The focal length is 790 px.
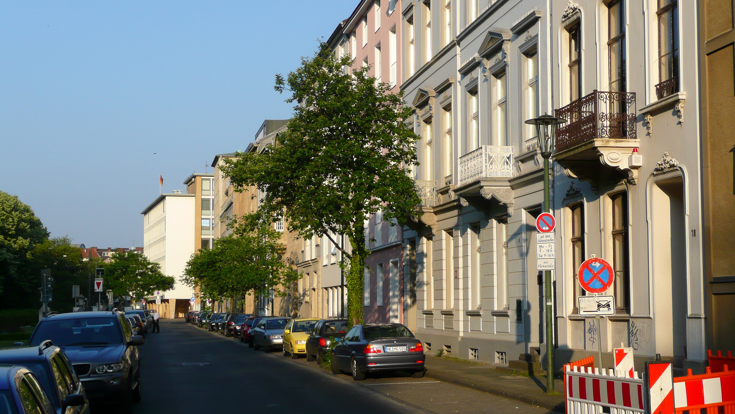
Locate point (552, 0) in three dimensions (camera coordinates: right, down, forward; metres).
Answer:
(4.71, -5.27, 20.16)

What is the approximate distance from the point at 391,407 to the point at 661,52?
28.4ft

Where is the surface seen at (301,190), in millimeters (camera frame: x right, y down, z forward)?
(-2032, -517, 24188)

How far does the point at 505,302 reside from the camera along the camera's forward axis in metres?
22.7

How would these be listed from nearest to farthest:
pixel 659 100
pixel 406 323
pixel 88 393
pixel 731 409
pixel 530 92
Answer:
pixel 731 409, pixel 88 393, pixel 659 100, pixel 530 92, pixel 406 323

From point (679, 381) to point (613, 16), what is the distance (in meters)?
11.4

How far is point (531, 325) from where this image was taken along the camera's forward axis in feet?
69.0

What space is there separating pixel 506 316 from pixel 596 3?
29.7 ft

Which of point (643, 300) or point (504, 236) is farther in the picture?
point (504, 236)

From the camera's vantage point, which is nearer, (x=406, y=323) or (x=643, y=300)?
(x=643, y=300)

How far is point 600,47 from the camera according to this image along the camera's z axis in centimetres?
1766

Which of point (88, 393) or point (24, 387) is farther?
point (88, 393)

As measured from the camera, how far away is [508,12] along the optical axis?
895 inches

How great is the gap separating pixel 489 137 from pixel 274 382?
9.75 m

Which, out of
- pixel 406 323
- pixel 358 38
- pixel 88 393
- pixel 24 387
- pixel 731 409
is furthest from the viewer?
pixel 358 38

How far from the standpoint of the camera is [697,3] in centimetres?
1422

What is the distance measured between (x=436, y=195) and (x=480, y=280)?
15.8 ft

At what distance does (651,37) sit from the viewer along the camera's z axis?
15.7 m

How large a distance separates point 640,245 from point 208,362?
16730 mm

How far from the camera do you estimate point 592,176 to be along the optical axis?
57.3ft

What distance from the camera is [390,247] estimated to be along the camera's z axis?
34.3 meters

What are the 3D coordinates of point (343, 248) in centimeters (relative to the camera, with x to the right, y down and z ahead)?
(-130, 228, 4366)

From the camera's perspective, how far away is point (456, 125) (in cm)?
2688
